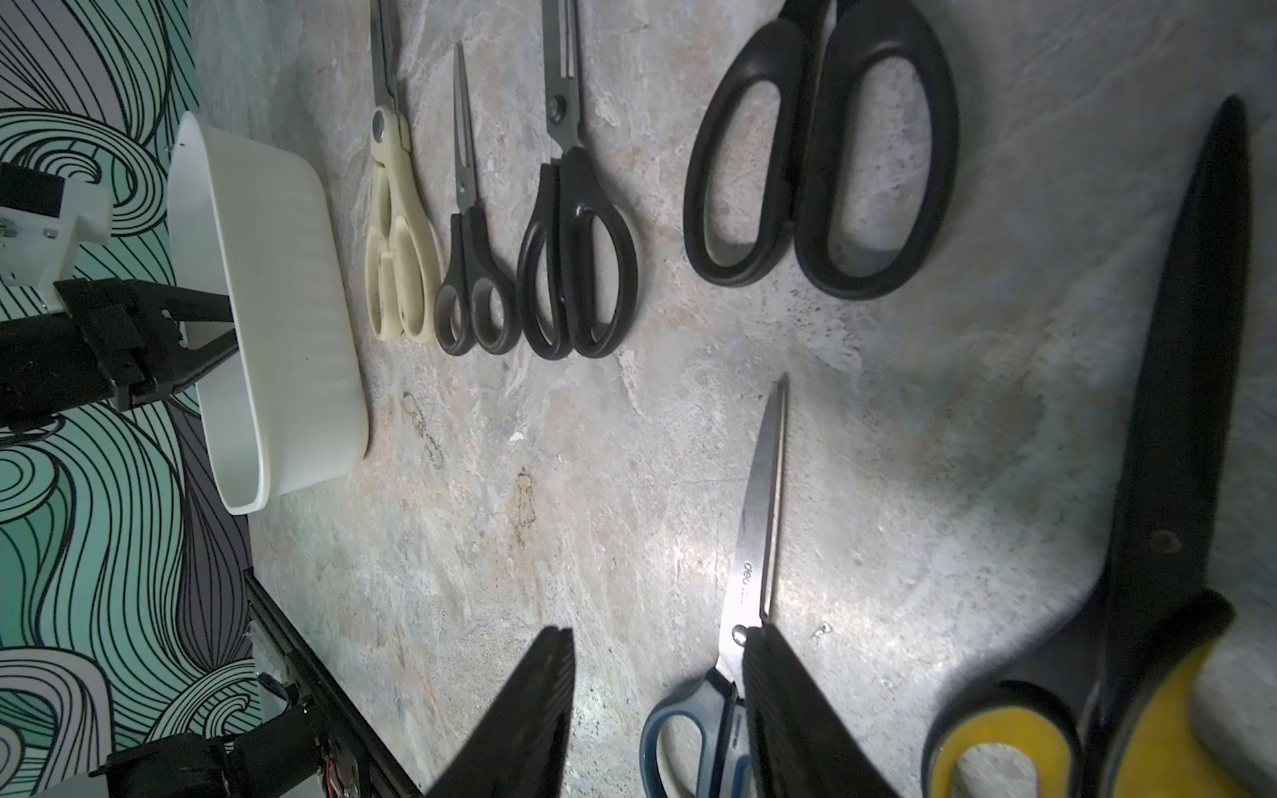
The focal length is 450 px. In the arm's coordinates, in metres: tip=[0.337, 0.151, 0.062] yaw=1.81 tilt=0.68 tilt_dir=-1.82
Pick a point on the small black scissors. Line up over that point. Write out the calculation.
Small black scissors: at (880, 28)
Where the gripper would land: (759, 540)
Gap right in the image ≈ 0.024 m
Gap up in the image ≈ 0.126 m
Image right, in the arm's axes = (cos(yaw), sin(yaw)) = (cos(1.81), sin(1.81)) = (-0.237, 0.972)
Image up, in the arm's axes = (-sin(yaw), cos(yaw)) = (-0.972, -0.237)
Move = gap right × image right + gap up × image up = 0.024 × (-0.237, 0.972) + 0.126 × (-0.972, -0.237) = (-0.128, -0.007) m
Goal = tip + move = (0.337, 0.151) + (-0.128, -0.007) = (0.209, 0.144) m
Length of the move = √((-0.128)² + (-0.007)²) = 0.128 m
Lined up before moving (within 0.02 m)? 0.128 ≥ 0.02, so no
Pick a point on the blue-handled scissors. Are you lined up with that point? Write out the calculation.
Blue-handled scissors: at (707, 699)
Where the gripper would land: (759, 540)
Gap right in the image ≈ -0.016 m
Gap up in the image ≈ -0.060 m
Image right, in the arm's axes = (cos(yaw), sin(yaw)) = (cos(1.81), sin(1.81)) = (-0.237, 0.972)
Image up, in the arm's axes = (-sin(yaw), cos(yaw)) = (-0.972, -0.237)
Move = gap right × image right + gap up × image up = -0.016 × (-0.237, 0.972) + (-0.060) × (-0.972, -0.237) = (0.062, -0.001) m
Goal = tip + move = (0.337, 0.151) + (0.062, -0.001) = (0.399, 0.150) m
Length of the move = √(0.062² + (-0.001)²) = 0.062 m
Lined up (within 0.02 m)? 0.062 ≥ 0.02, so no
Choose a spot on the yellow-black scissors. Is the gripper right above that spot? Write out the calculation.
Yellow-black scissors: at (1088, 702)
Where the gripper would land: (759, 540)
Gap right in the image ≈ 0.077 m
Gap up in the image ≈ -0.013 m
Image right, in the arm's axes = (cos(yaw), sin(yaw)) = (cos(1.81), sin(1.81)) = (-0.237, 0.972)
Image up, in the arm's axes = (-sin(yaw), cos(yaw)) = (-0.972, -0.237)
Move = gap right × image right + gap up × image up = 0.077 × (-0.237, 0.972) + (-0.013) × (-0.972, -0.237) = (-0.006, 0.078) m
Goal = tip + move = (0.337, 0.151) + (-0.006, 0.078) = (0.331, 0.229) m
Length of the move = √((-0.006)² + 0.078²) = 0.078 m
Lined up (within 0.02 m)? 0.078 ≥ 0.02, so no
